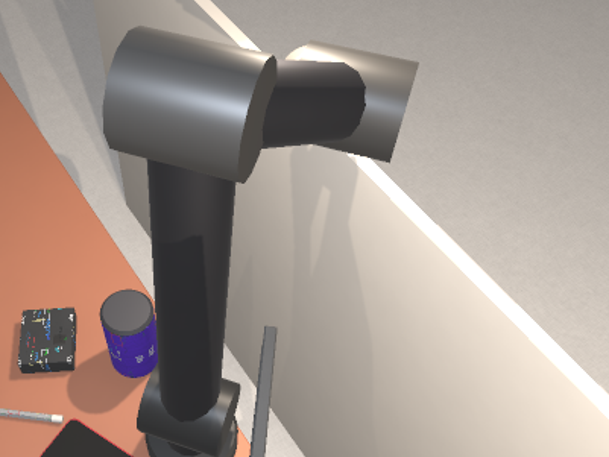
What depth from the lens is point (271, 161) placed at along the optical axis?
1139mm

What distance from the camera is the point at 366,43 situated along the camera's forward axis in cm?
258.2

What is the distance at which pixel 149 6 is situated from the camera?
1.28 m

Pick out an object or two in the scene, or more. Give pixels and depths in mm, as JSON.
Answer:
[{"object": "pencil", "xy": [12, 413], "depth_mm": 860}, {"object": "box", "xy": [47, 340], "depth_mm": 907}, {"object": "can", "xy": [129, 333], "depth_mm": 826}]

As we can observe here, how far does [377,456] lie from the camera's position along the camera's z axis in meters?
1.29

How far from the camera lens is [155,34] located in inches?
18.62

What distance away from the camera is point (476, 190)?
86.97 inches

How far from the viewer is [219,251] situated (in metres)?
0.57
